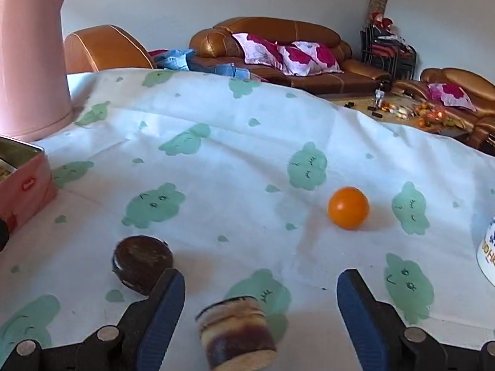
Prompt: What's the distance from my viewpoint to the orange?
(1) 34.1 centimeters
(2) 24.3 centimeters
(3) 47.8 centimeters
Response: 2

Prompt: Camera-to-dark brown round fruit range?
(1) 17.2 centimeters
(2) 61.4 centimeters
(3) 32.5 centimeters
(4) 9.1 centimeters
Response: 1

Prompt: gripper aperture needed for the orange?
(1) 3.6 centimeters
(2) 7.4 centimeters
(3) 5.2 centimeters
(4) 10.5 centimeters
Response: 1

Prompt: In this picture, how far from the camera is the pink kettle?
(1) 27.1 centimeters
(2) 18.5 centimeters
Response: 1

